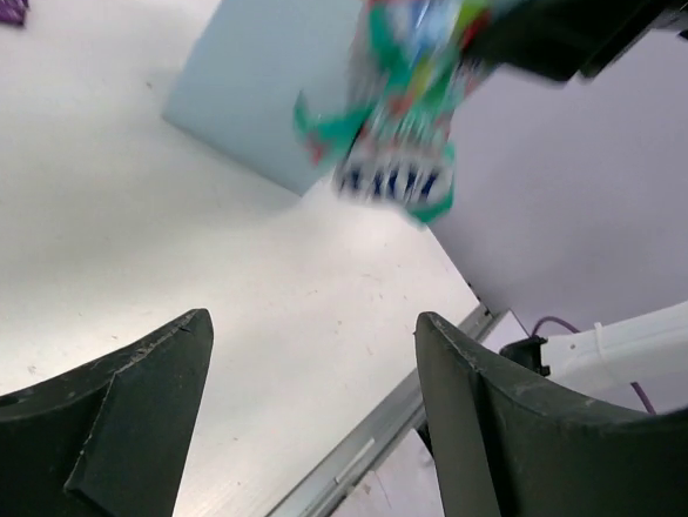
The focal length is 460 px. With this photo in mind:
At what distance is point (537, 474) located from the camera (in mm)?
62

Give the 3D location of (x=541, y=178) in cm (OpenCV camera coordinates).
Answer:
(32.6, -13.2, 77.2)

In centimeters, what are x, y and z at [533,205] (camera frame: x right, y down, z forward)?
(32.0, -9.0, 79.0)

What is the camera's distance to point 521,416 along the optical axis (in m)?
0.07

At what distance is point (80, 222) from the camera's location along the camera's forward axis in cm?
42.0

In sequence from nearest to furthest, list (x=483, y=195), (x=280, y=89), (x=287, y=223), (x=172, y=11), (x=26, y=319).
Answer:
(x=26, y=319) < (x=280, y=89) < (x=287, y=223) < (x=172, y=11) < (x=483, y=195)

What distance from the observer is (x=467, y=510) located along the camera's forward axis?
0.307 ft

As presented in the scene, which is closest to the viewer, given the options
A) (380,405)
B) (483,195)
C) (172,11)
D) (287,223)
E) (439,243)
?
(380,405)

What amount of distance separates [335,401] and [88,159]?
14.28 inches

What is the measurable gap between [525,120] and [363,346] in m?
0.47

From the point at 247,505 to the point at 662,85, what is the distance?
74.2cm

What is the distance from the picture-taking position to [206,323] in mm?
144

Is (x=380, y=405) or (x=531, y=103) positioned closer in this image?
(x=380, y=405)

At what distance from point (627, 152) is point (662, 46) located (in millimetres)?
141

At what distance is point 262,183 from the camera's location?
60.9cm

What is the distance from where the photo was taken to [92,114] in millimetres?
489

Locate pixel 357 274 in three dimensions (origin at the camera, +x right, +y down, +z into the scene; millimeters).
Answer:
(18, 22, 642)

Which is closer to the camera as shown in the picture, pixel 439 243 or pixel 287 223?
pixel 287 223

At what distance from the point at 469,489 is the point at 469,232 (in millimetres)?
802

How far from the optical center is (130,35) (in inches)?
23.22

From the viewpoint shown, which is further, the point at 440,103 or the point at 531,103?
the point at 531,103

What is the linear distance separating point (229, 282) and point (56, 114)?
0.24 metres

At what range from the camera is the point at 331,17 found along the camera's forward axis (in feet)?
1.44
